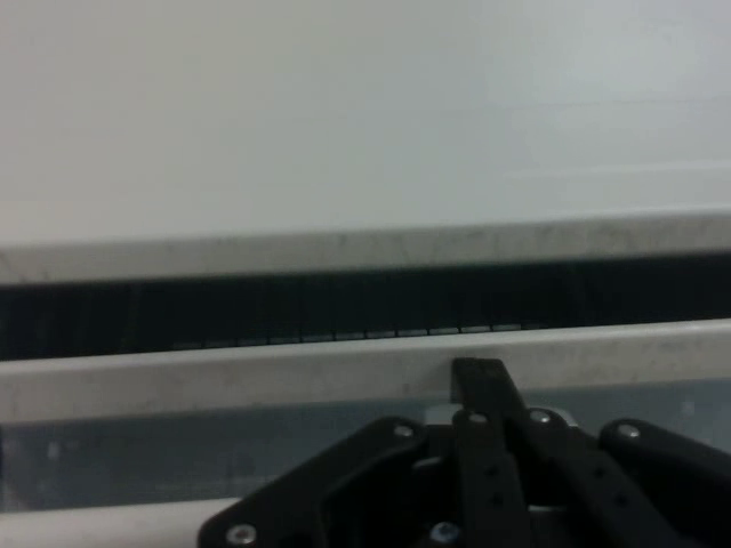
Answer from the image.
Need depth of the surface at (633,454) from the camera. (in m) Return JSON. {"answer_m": 0.129}
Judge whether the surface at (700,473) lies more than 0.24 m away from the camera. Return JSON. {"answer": false}
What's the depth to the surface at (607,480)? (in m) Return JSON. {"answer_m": 0.110}
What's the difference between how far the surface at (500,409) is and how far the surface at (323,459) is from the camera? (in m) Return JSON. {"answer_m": 0.020}
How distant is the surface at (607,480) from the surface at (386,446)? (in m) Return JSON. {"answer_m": 0.037}
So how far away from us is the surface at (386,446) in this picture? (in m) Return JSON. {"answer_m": 0.125}
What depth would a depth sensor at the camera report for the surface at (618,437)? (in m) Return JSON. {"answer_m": 0.131}
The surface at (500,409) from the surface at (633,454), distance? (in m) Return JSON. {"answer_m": 0.026}
